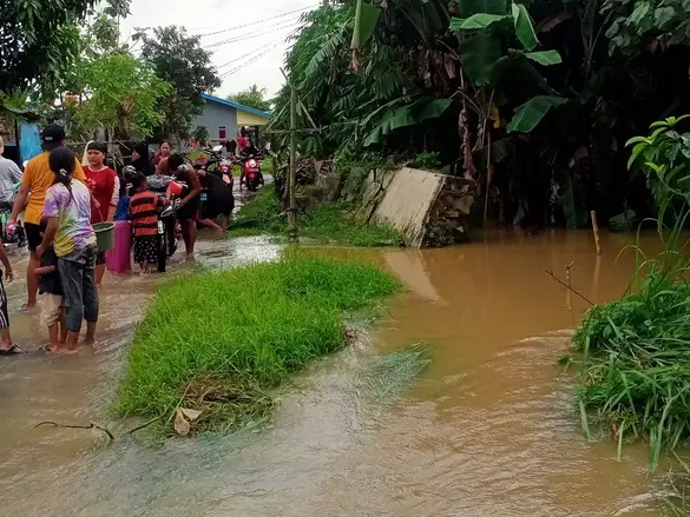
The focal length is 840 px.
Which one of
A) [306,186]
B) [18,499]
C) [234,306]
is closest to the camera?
[18,499]

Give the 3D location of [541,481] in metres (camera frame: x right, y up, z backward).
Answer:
(0.85, -0.96, -3.69)

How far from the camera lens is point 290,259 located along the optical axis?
28.4ft

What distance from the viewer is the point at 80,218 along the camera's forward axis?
19.8 feet

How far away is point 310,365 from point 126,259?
5.05 meters

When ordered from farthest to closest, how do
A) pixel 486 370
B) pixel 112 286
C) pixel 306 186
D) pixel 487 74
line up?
pixel 306 186 → pixel 487 74 → pixel 112 286 → pixel 486 370

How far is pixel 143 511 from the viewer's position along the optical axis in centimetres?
350

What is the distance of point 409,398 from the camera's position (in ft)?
15.8

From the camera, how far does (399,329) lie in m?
6.51

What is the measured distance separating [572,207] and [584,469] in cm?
915

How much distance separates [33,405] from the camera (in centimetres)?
504

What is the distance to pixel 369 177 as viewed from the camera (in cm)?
1430

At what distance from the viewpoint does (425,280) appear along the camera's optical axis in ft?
28.7

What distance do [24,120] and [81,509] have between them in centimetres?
1934

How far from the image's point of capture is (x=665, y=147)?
5.01 metres

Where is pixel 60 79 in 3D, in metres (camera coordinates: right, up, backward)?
(-5.06, 3.19, -14.69)

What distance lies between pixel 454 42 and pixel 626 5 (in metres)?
2.58

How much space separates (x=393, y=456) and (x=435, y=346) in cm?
198

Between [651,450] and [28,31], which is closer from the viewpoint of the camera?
[651,450]

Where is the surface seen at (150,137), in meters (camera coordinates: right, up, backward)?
(-7.17, 4.48, -30.60)

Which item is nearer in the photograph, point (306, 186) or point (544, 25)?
point (544, 25)

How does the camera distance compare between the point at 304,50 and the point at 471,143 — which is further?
the point at 304,50

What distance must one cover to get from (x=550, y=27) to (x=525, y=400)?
27.3ft
